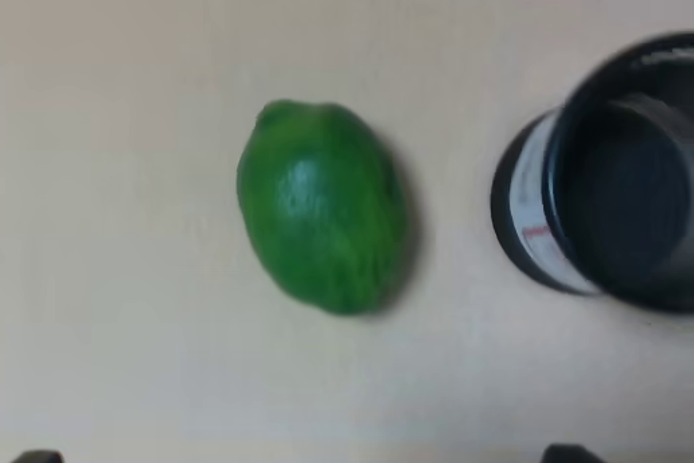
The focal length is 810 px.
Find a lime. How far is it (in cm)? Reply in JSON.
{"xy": [324, 205], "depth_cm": 27.2}
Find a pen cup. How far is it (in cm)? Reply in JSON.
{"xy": [613, 181], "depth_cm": 24.3}
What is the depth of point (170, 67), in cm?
32.6
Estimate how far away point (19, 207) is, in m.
0.332
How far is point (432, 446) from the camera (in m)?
0.327
